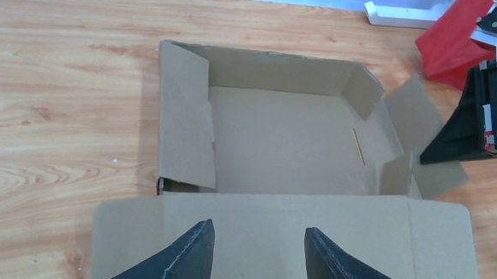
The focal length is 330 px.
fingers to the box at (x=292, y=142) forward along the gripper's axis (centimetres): 24.2
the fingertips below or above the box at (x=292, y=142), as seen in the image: below
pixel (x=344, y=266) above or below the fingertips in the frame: below
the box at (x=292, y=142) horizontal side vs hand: right
